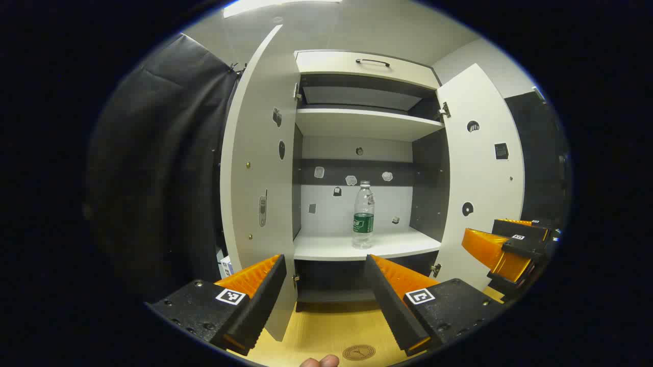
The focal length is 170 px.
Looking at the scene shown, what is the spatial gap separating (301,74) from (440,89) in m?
0.459

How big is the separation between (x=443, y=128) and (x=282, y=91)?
1.624 ft

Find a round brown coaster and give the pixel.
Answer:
[358, 352]

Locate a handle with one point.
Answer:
[372, 62]

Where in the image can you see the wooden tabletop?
[326,326]

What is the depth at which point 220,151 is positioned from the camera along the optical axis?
638 mm

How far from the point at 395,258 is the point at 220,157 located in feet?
3.158

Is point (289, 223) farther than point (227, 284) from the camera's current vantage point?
Yes

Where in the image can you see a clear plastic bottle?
(363, 215)

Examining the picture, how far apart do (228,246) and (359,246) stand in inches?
15.47

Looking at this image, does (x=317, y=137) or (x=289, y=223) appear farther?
(x=317, y=137)

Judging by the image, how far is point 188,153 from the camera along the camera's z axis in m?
0.483

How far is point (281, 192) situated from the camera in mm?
306

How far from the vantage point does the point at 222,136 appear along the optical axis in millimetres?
638

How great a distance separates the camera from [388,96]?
51.3cm

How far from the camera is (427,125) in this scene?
421 millimetres

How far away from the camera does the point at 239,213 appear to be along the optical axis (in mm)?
148

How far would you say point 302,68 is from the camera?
37.1 cm

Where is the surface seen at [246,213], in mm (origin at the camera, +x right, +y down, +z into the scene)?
(-88, 35, 165)

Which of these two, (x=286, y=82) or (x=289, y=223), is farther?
(x=289, y=223)

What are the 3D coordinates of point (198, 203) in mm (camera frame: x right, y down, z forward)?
(-555, 89, 553)
